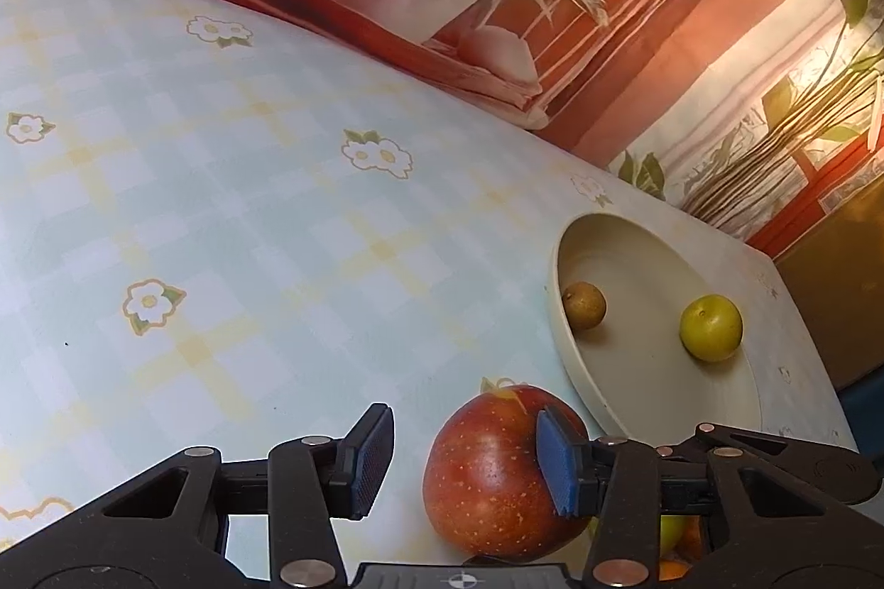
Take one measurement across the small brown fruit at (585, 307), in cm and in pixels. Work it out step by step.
Actual span ≈ 2.7 cm
Opposite edges: (576, 282), (593, 329)
Span in pixels = sqrt((593 - 576)^2 + (329 - 282)^2) = 50 px
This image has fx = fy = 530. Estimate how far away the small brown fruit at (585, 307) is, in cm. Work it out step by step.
Distance from the camera = focal length * actual span / span in pixels = 530 * 2.7 / 50 = 28.6 cm
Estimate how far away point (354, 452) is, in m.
0.10
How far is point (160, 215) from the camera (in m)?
0.20
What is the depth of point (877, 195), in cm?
63.4
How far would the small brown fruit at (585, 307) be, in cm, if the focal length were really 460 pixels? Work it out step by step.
Distance from the camera = focal length * actual span / span in pixels = 460 * 2.7 / 50 = 24.8 cm
